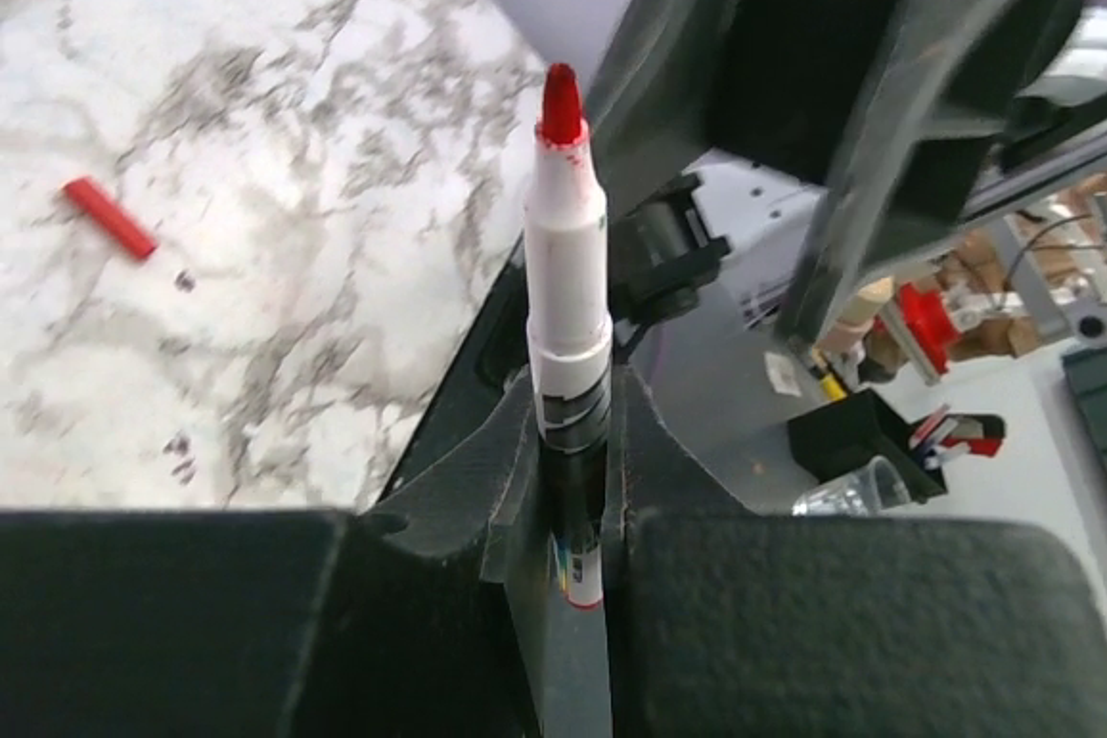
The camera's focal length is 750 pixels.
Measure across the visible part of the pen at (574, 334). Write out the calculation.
True span ≈ 1.0 cm
Edge pixels: (527, 336), (611, 334)
Span in the image = √((611 - 527)² + (336 - 334)²) = 84 px
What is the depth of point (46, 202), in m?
0.316
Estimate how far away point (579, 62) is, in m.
0.762
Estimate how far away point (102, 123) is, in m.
0.349
